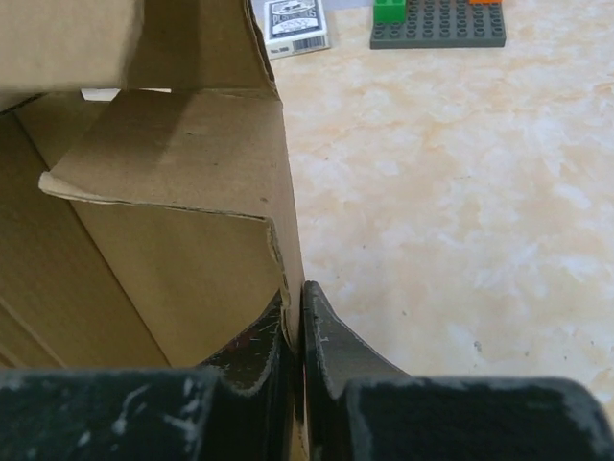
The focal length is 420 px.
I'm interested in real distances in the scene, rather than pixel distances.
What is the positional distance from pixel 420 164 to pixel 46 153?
9.90 inches

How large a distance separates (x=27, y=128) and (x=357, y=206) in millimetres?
211

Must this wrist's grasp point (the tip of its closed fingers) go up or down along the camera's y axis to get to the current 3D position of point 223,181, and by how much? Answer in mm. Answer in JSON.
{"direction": "up", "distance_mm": 34}

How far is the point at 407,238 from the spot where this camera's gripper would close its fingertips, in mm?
150

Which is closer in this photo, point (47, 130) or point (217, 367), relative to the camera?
point (217, 367)

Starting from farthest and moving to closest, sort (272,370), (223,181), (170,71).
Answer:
(170,71) > (223,181) > (272,370)

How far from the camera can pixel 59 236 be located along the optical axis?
151 millimetres

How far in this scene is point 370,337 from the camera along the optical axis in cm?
24.4

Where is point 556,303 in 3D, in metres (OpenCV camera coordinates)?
(0.146, 0.042, 0.239)

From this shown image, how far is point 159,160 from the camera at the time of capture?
10.9 cm

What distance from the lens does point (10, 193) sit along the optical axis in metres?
0.14

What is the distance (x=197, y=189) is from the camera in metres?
0.10

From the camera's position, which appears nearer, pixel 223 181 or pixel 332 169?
pixel 223 181

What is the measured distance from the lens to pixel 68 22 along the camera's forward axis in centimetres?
6.2

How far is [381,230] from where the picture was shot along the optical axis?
0.29 metres

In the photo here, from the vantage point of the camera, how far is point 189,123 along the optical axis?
0.399 ft

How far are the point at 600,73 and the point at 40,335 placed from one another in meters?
0.44

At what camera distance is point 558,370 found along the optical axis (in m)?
0.22

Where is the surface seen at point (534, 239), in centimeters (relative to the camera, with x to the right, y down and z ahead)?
(14.8, 0.6, 26.6)

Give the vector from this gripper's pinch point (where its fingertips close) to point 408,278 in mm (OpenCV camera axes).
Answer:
(66, 9, 114)

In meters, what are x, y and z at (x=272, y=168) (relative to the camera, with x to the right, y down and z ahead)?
(-0.009, -0.016, 0.108)

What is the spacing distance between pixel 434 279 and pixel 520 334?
5.7 centimetres

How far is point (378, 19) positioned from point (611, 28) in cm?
22.0

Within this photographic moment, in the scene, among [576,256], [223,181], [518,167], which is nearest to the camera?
[223,181]

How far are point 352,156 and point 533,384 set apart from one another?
1.021 ft

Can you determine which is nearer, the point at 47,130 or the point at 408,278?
the point at 47,130

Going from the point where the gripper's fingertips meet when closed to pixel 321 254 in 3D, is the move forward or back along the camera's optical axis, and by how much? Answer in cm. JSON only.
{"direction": "forward", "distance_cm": 13.5}
